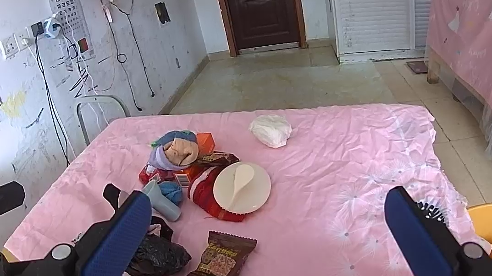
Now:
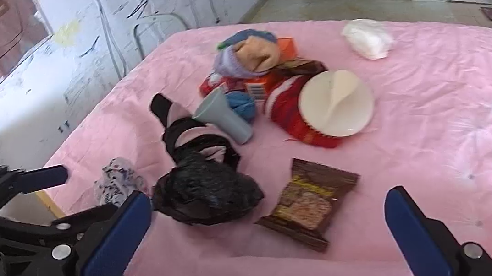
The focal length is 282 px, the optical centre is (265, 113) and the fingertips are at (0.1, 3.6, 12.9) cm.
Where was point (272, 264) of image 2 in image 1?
out of view
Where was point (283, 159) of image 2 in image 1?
[203, 232]
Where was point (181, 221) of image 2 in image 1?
out of view
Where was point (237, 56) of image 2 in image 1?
[166, 154]
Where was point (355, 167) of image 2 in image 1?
[255, 234]
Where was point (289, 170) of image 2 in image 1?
[207, 239]
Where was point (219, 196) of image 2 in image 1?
[159, 258]
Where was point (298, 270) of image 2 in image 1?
out of view
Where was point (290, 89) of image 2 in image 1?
[206, 179]
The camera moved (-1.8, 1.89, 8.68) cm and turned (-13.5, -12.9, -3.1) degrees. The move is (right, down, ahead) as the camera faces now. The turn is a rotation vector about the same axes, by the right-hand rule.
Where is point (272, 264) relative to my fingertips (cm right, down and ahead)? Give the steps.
In image 1: out of view, so can't triangulate
Depth by eye ≈ 12.7 cm
Right of the camera ≈ 0.4 cm
Down from the camera ≈ 7.6 cm
Offset = (right, down, depth) − fingertips = (0.4, 7.6, 12.7) − (0.1, 3.6, 12.9) = (0.3, 4.0, -0.2) cm
Would closing now pinch that exact spot? no
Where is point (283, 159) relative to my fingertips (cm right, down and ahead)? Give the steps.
In image 1: (203, 232)
Lens distortion: too large to triangulate
Depth by eye ≈ 22.0 cm
Right of the camera = (x − centre x) × depth ÷ focal length = (283 − 265) × 22.0 ÷ 282 = 1.4 cm
Down from the camera = (y − centre y) × depth ÷ focal length = (159 − 113) × 22.0 ÷ 282 = 3.6 cm
Offset = (right, down, depth) − fingertips = (1.4, 3.6, 22.0) − (0.1, 3.6, 12.9) = (1.3, 0.0, 9.1) cm
Would closing now pinch that exact spot? no
